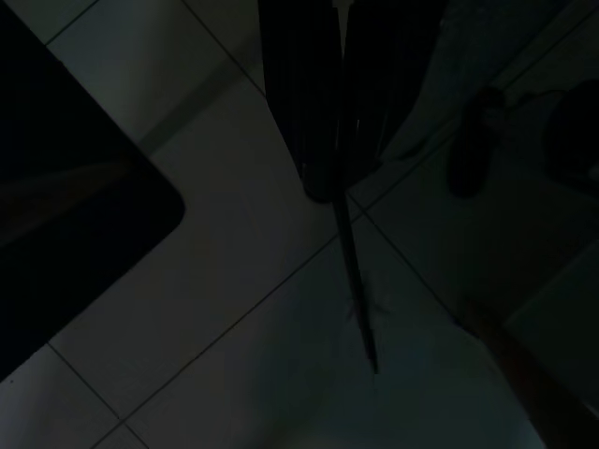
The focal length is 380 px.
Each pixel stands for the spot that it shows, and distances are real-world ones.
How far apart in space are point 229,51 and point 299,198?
11.26 inches

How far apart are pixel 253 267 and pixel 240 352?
15.5cm

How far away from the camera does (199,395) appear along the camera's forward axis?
0.685 meters

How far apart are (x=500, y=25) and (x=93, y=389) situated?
31.71 inches

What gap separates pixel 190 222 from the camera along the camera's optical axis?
67.7 centimetres

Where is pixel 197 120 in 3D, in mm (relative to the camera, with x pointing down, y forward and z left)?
(-180, 686, 185)

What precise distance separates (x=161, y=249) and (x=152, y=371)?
8.78 inches

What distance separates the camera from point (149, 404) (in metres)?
0.682

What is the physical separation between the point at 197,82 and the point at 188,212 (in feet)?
0.784

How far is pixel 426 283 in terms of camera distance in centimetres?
66.4

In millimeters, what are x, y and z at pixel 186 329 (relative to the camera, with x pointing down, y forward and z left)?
(197, 681, 203)

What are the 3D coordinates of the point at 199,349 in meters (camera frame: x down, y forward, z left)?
(0.233, 0.681, 0.179)

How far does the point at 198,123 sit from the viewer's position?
2.250 ft

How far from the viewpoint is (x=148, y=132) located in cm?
66.7

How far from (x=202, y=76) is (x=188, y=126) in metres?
0.099

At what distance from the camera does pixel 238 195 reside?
2.237 feet

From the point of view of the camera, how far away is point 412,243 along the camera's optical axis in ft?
2.165

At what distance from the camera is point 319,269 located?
0.677 metres
